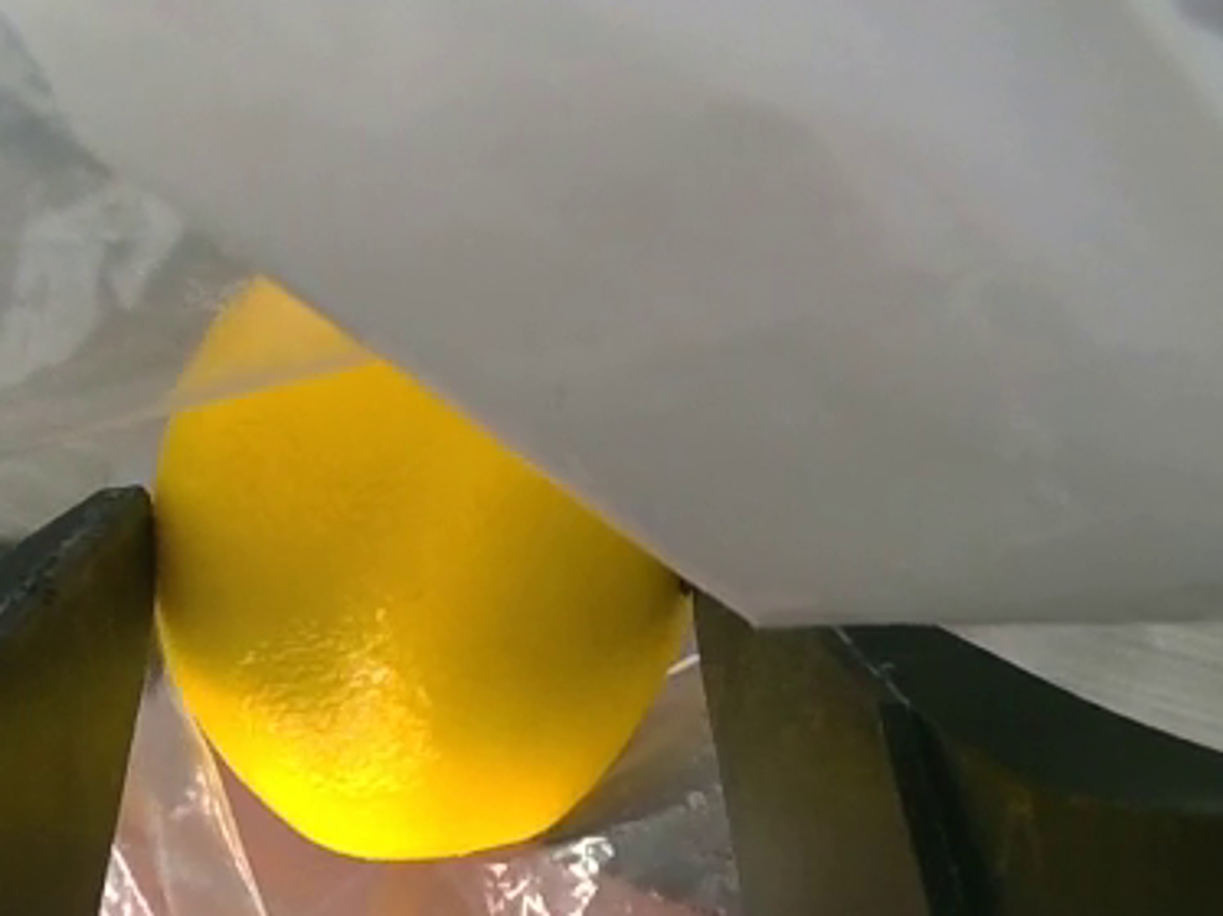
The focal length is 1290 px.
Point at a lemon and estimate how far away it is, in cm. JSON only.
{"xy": [397, 669], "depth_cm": 14.0}
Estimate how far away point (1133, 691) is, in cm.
15.7
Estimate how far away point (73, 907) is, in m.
0.12
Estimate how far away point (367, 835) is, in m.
0.15
